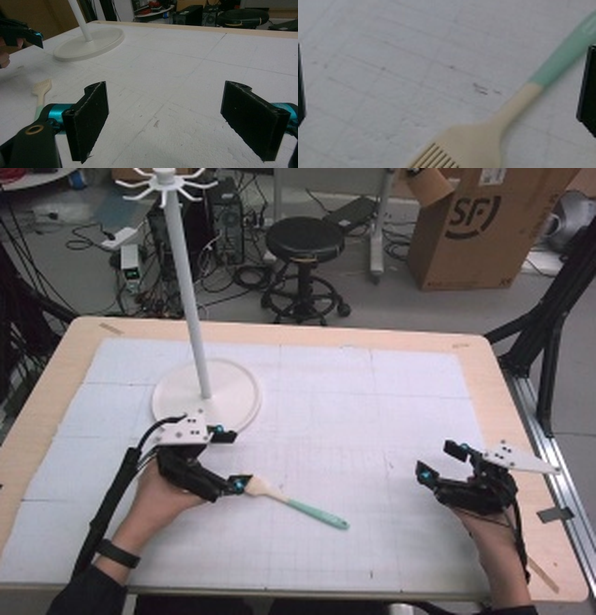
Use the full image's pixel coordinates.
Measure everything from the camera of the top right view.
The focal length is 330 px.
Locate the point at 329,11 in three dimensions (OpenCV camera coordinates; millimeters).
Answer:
(-82, -50, 219)

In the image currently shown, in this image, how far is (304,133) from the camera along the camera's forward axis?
158 millimetres

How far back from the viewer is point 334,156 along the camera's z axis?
0.503ft

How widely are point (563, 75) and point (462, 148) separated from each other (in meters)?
0.087

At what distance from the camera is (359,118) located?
0.169 meters

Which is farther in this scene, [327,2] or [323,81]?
[327,2]

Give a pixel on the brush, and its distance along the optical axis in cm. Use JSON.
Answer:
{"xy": [497, 121], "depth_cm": 18.0}

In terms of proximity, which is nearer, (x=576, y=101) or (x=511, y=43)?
(x=576, y=101)

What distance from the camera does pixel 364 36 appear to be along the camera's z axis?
8.20 inches

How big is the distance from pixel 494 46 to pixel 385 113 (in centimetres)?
8.9

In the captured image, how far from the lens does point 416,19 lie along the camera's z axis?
8.94 inches

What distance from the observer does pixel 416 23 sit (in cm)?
22.4

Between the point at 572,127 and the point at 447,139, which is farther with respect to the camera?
the point at 572,127

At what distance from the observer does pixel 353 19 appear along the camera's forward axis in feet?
0.712

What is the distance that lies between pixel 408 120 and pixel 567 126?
85mm

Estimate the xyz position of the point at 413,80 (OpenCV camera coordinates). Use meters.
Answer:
(-0.020, -0.002, 0.191)

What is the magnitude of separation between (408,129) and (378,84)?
3.3 cm

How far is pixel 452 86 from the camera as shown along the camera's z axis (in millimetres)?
194
